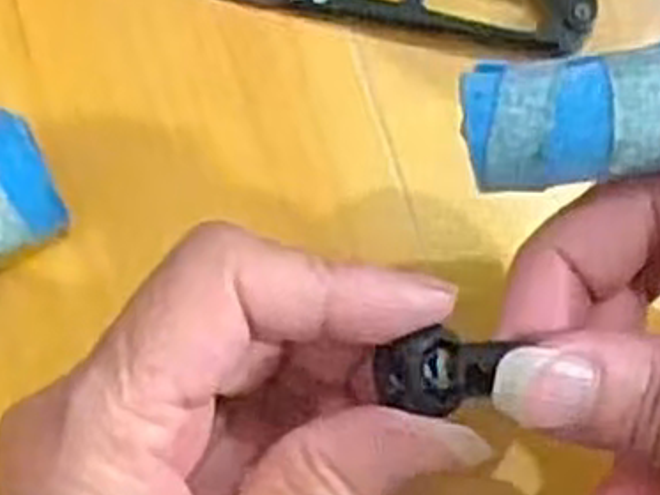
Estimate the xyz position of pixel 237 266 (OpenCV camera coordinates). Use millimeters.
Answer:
(-15, 3, 213)

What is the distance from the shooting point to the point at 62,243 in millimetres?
282

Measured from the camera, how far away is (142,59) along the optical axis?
0.963 ft

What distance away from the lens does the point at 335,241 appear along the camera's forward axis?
285mm

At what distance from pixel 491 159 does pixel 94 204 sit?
0.105 metres

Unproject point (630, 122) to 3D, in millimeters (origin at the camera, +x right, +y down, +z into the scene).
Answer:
(48, -20, 209)

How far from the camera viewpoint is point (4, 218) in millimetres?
267

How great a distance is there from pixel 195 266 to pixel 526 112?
5.9cm

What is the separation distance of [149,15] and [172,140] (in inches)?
1.17

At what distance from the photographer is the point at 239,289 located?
21.3cm

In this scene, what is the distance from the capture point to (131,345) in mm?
209

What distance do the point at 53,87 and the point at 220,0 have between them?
1.65 inches

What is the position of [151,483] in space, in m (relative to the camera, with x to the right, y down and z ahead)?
(-0.029, 0.038, 0.209)

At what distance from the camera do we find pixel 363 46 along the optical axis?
293 millimetres

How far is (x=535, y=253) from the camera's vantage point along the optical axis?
226 millimetres

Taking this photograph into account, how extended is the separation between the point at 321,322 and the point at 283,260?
0.041 feet

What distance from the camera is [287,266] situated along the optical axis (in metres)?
0.217
